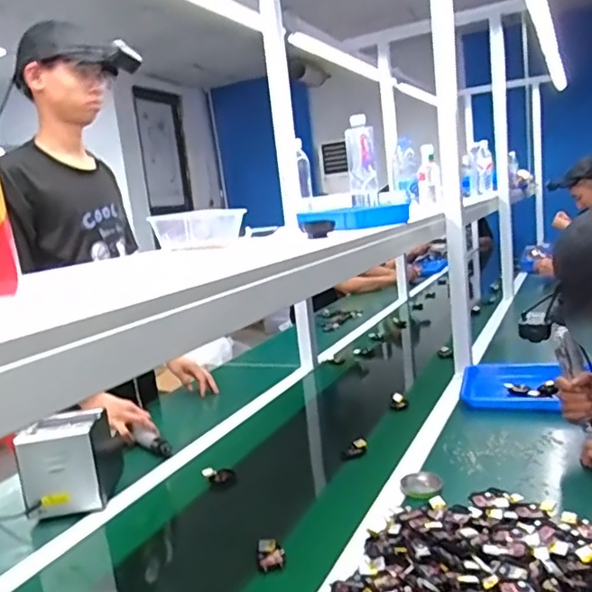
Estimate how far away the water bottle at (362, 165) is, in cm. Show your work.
Endpoints: (356, 113), (367, 206)
True size ≈ 20.9 cm
Size in the image = √((367 − 356)² + (206 − 113)²) = 94 px
Focal length ≈ 570 px
Depth = focal length × true size / size in the image = 570 × 20.9 / 94 = 126.7 cm
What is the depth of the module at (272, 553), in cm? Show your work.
Endpoints: (267, 538), (267, 573)
True size ≈ 4.9 cm
Size in the image = 573 − 538 = 35 px
Depth = focal length × true size / size in the image = 570 × 4.9 / 35 = 79.8 cm
